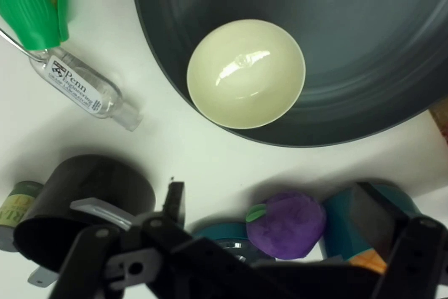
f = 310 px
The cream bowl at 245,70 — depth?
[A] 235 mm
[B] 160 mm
[A]
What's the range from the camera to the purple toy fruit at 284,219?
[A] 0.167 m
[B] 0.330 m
[B]
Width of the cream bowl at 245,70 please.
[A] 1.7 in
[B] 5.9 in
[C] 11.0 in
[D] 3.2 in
[D]
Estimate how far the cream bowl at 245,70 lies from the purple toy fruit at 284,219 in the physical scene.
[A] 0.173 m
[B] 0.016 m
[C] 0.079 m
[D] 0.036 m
[A]
